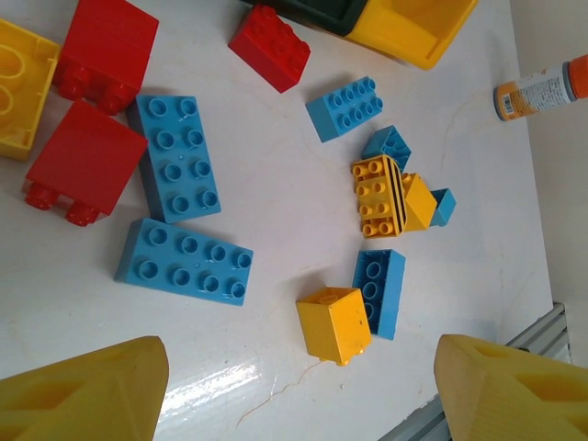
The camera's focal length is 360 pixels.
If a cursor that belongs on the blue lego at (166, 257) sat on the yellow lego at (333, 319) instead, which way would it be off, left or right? right
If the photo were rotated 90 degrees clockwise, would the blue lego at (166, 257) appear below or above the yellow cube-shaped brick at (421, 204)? above
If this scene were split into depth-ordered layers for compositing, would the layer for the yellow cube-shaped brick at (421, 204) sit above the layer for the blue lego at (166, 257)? no
